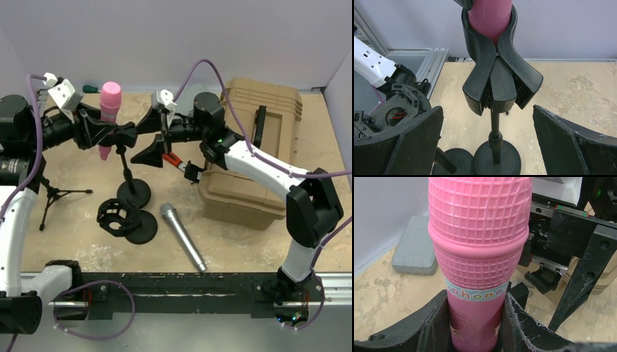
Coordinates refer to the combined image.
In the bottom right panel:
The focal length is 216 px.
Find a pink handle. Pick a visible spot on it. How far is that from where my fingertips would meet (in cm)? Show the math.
Where the fingertips would meet: at (476, 297), depth ~ 14.8 cm
Pink handle: at (480, 224), depth ~ 8.3 cm
Forward = object depth - fingertip depth = 8.3 - 14.8 = -6.5 cm
Right of the fingertips ~ 0.5 cm
Down from the fingertips ~ -3.8 cm
Distance = sqrt(forward**2 + right**2 + down**2) = sqrt((-6.5)**2 + 0.5**2 + (-3.8)**2) = 7.5 cm
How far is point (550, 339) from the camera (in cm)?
7.3
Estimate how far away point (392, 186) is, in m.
0.61
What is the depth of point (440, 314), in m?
0.11
